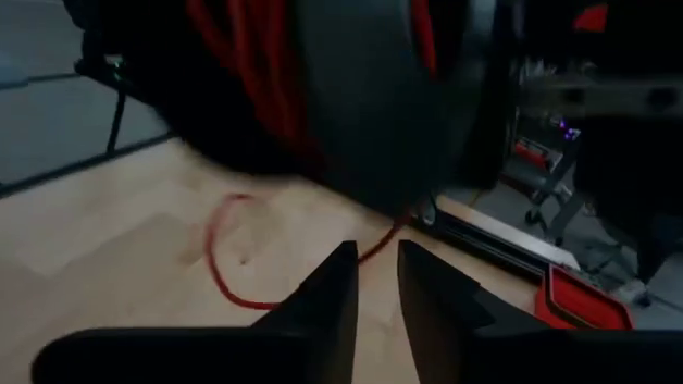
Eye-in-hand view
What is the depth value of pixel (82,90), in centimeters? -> 219.3
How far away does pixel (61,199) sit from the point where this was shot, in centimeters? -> 38.1
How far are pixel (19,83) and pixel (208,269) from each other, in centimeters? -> 50.6
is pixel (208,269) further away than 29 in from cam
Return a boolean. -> false
